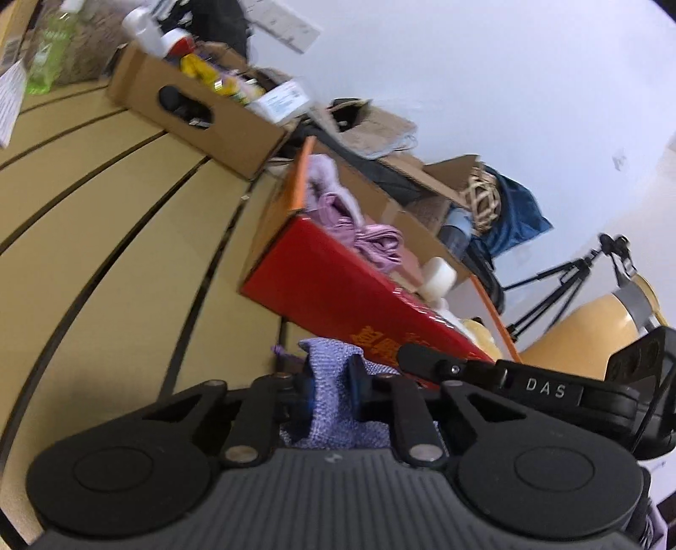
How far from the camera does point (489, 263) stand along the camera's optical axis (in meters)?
0.90

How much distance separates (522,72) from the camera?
72.5 centimetres

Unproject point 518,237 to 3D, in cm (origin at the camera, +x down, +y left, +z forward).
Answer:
(-14.9, -58.8, 88.3)

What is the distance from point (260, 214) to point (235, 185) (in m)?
0.04

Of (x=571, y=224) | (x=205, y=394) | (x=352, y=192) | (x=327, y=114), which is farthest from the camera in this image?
(x=571, y=224)

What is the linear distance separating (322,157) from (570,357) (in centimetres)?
45.4

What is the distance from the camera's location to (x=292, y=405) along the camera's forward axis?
0.09m

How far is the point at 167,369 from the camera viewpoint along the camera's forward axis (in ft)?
0.45

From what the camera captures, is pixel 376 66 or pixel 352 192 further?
pixel 376 66

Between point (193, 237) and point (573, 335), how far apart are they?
0.51m

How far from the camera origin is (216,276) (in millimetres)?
204

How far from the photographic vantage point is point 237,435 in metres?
0.07

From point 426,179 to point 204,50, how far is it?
0.46 metres

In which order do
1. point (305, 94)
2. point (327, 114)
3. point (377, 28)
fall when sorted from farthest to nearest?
point (377, 28) → point (327, 114) → point (305, 94)

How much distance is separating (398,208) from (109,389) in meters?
0.39

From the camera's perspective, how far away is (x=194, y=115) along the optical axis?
0.28m

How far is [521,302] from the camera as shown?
1337mm

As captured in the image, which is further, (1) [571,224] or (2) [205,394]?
(1) [571,224]

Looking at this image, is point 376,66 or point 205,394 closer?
point 205,394

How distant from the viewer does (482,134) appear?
34.30 inches

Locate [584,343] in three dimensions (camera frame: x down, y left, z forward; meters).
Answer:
(0.089, -0.380, 0.363)

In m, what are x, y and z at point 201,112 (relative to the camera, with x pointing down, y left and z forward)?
(-0.183, 0.142, 0.278)

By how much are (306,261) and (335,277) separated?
0.87 inches
